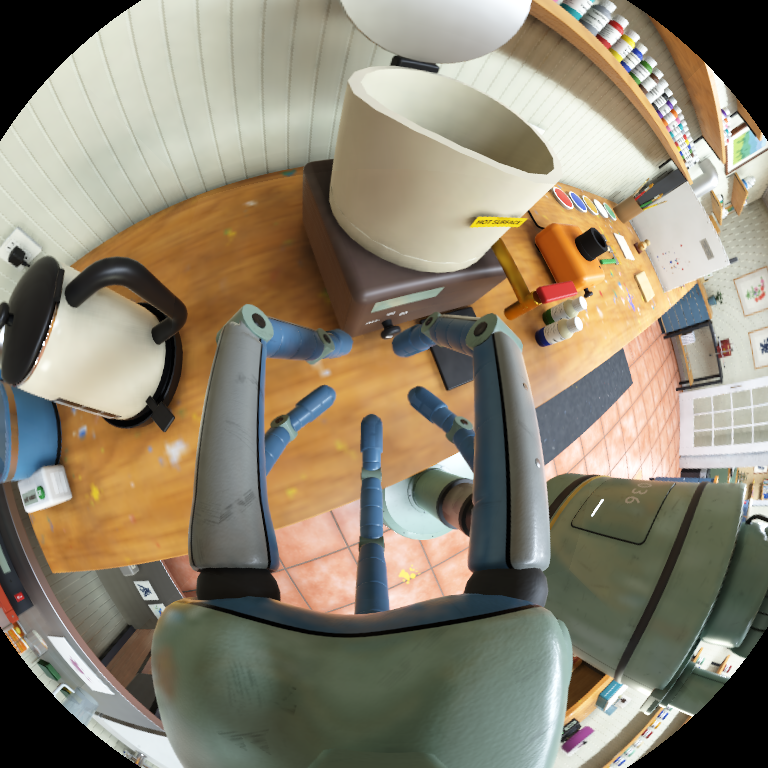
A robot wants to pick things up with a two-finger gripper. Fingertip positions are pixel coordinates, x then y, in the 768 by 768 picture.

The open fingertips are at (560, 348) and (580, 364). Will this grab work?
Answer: No

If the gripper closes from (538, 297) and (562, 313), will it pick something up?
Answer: No

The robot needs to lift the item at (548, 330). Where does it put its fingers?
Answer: [[558, 314], [570, 343]]

